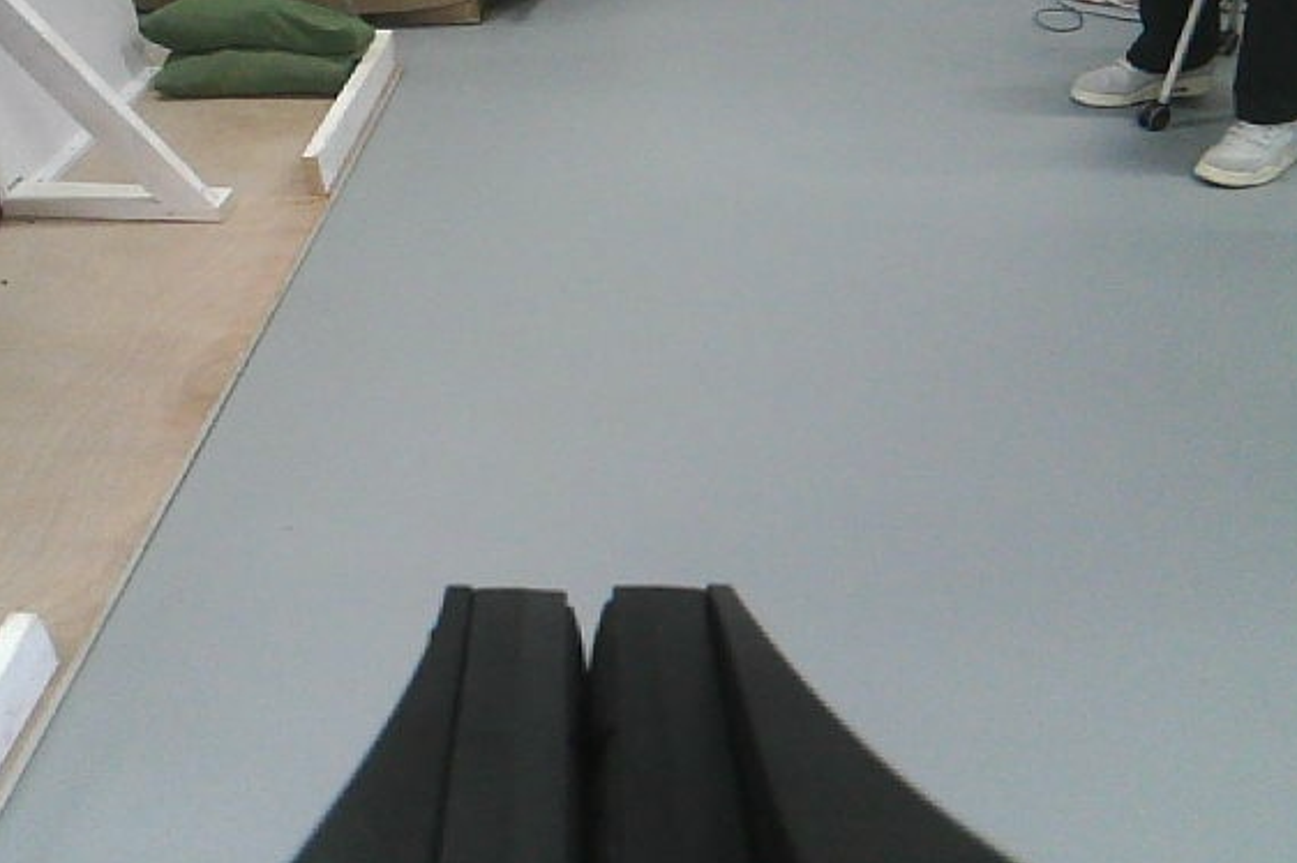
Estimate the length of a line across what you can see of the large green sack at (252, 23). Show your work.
Actual size ≈ 49.6 cm
Edges: (139, 20), (370, 27)
Size in pixels = √((370 - 139)² + (27 - 20)²) = 231 px
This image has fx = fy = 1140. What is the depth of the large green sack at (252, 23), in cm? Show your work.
Depth = focal length · actual size / size in pixels = 1140 · 49.6 / 231 = 244.8 cm
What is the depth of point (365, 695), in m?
1.225
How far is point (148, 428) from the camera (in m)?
1.590
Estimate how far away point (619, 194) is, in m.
2.149
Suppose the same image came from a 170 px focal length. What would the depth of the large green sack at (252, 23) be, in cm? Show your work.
Depth = focal length · actual size / size in pixels = 170 · 49.6 / 231 = 36.5 cm
